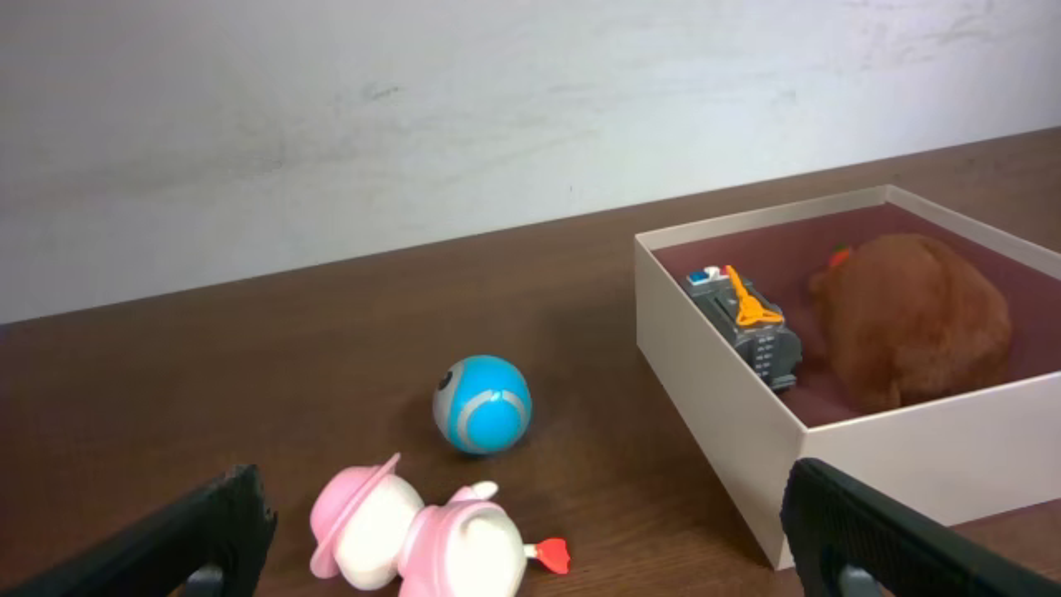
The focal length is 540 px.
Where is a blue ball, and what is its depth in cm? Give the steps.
Pixel: (484, 408)
Opposite edges: (483, 355), (483, 453)
Apparent size = 453 − 355 = 98 px
Actual size ≈ 5.6 cm
Distance = focal length × actual size / apparent size = 540 × 5.6 / 98 = 30.9 cm
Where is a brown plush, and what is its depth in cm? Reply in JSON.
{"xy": [912, 312], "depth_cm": 29.7}
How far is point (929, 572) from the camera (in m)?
0.062
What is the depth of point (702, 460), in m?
0.310
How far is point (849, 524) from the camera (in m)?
0.077
